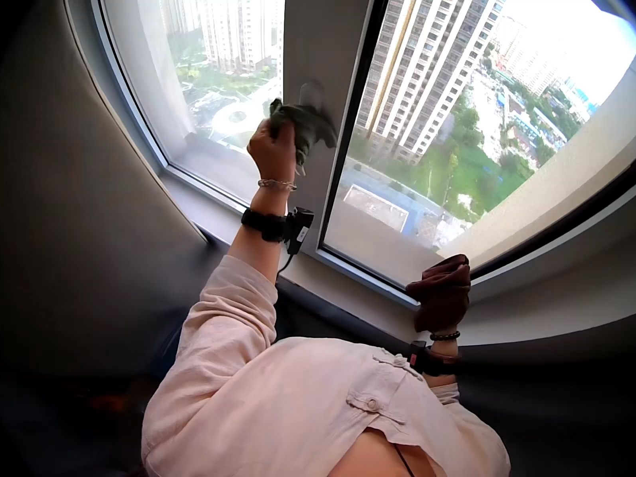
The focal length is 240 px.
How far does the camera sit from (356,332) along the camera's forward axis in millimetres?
1059

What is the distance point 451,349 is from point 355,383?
231mm

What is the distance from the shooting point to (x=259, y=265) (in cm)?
32.1

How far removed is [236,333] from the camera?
0.791 ft

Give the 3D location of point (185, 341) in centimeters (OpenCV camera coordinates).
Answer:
(-16.9, 12.7, 25.4)

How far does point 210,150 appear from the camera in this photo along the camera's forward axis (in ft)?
3.410

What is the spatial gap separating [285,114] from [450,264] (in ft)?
1.240

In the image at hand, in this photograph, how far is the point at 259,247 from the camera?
31.8 centimetres

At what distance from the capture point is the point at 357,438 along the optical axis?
16.3cm

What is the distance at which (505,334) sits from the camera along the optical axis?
1.490 feet

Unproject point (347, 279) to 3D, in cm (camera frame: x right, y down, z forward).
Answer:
(10.2, 14.1, 82.1)

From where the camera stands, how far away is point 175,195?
90.5 centimetres

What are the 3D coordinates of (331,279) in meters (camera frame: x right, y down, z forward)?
(0.047, 0.141, 0.834)

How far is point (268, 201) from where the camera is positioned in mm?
319
